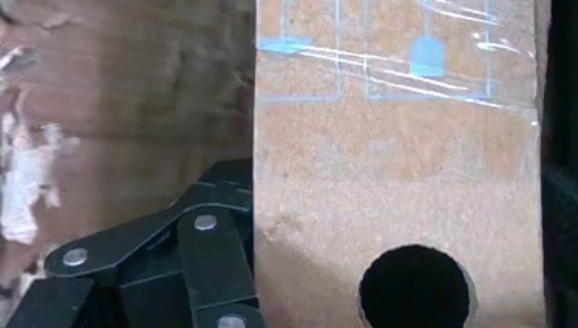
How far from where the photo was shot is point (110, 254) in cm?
11.9

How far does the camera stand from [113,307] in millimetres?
118

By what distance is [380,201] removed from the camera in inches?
4.88

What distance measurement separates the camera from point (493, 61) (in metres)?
0.119

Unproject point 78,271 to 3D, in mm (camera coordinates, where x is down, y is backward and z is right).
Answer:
(17, -115, -34)

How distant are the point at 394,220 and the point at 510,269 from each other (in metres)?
0.023

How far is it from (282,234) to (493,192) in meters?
0.040

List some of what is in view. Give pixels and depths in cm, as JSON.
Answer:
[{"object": "box", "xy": [401, 143], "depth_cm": 12.3}]

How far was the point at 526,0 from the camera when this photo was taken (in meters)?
0.118

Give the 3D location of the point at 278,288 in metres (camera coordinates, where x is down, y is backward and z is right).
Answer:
(0.023, -0.128, -0.002)

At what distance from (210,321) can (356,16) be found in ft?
0.198

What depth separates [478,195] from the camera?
121 millimetres

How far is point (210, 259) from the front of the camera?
0.114 m

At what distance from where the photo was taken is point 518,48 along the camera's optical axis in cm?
11.8
